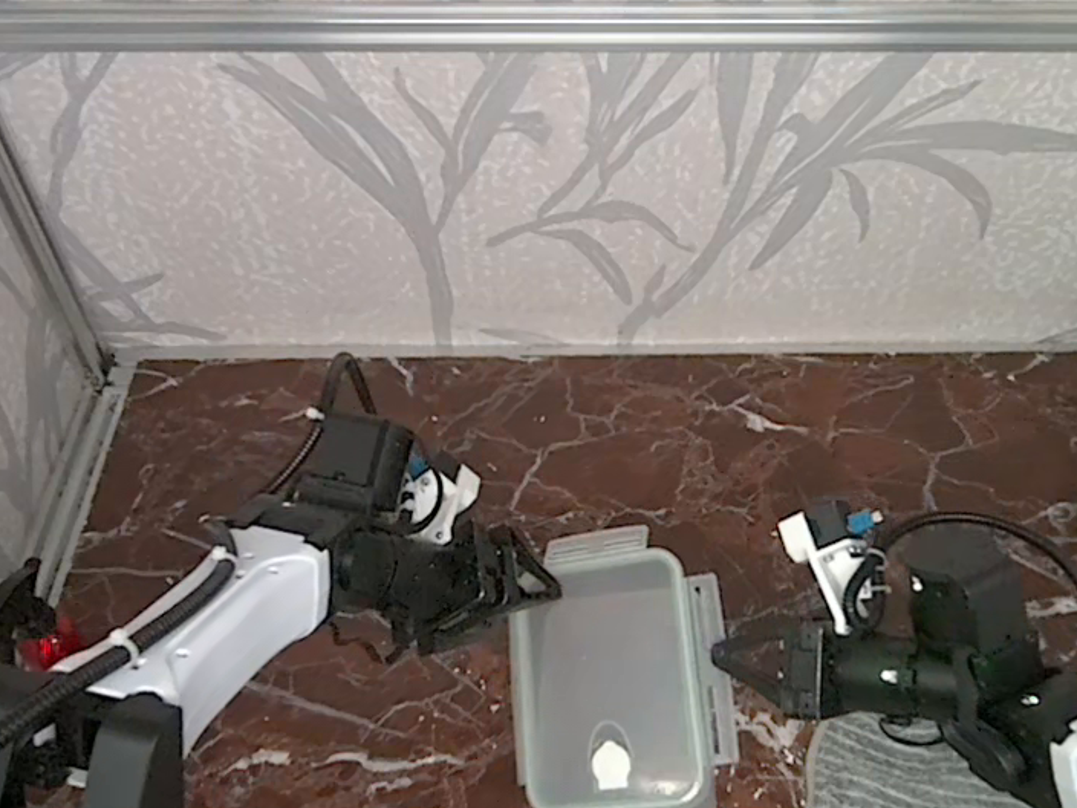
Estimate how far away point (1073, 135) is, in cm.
106.9
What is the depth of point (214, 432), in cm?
116.5
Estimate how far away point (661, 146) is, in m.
1.080
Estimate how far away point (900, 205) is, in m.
1.133
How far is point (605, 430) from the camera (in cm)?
116.7
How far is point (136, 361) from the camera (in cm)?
124.2
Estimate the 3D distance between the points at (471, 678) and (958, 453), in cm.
54.6
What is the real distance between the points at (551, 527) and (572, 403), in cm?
16.4
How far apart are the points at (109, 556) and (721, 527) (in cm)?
58.4
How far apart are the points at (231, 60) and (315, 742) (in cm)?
60.1
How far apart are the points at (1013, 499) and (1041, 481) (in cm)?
3.5
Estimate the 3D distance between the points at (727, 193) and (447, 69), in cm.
30.1
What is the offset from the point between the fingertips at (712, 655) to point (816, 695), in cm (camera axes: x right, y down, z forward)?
5.7, 0.9, -9.3
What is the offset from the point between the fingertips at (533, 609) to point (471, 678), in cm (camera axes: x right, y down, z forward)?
-5.8, 7.3, 9.2
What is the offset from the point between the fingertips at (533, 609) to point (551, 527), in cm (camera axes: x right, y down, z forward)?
0.9, -5.2, 19.9
